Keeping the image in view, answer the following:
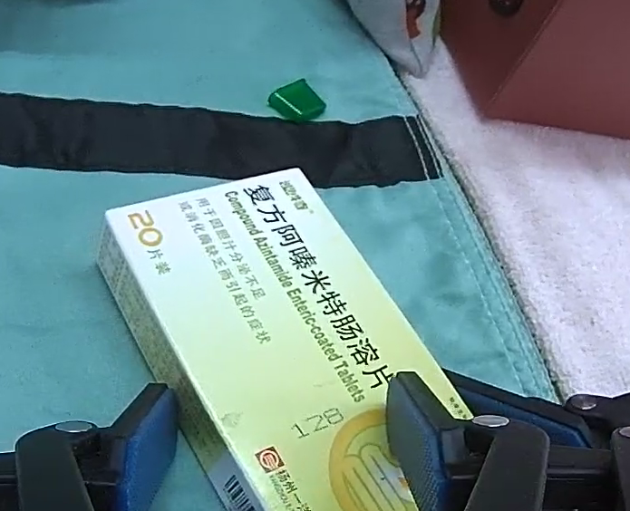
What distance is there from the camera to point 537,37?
0.827 ft

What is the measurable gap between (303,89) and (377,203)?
5.5cm

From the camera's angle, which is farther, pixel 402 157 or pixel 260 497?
pixel 402 157

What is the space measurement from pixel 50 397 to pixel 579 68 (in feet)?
0.801

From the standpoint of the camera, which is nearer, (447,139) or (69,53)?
(69,53)

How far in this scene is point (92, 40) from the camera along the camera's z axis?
245 mm

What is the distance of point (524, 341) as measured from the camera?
21.9 cm

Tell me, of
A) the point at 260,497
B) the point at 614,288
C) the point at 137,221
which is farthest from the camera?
the point at 614,288

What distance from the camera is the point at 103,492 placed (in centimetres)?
10.0

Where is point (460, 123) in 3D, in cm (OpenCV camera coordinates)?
(6.3, -5.6, 28.1)

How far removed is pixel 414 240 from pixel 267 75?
9.0cm

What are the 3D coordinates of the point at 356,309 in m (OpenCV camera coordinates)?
(0.010, 0.012, 0.155)

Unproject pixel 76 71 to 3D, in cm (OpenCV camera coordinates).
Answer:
(-8.7, -6.8, 23.2)

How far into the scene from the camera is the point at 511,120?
29.6 cm

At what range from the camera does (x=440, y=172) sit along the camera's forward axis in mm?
259

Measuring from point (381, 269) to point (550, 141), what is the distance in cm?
13.0

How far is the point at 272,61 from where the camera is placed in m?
0.269

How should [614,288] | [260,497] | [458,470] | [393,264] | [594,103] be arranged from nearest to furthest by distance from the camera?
[458,470] → [260,497] → [393,264] → [614,288] → [594,103]

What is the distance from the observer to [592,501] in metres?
0.095

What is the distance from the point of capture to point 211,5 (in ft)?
0.917

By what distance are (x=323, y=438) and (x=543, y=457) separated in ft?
0.182

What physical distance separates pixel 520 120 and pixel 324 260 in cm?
17.4

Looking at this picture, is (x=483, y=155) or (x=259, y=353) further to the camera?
(x=483, y=155)
